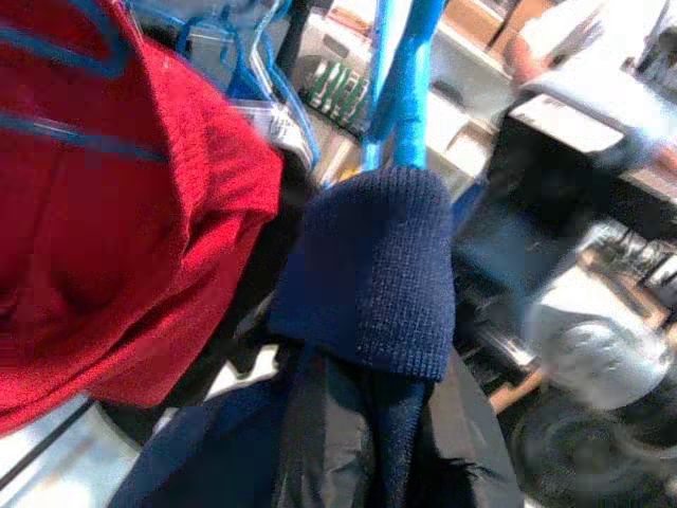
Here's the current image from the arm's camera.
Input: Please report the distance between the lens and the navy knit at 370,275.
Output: 7.5 cm.
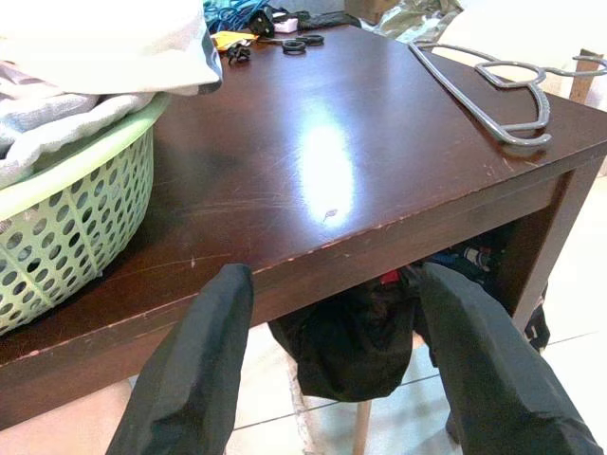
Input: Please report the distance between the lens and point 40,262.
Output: 17.5 cm.
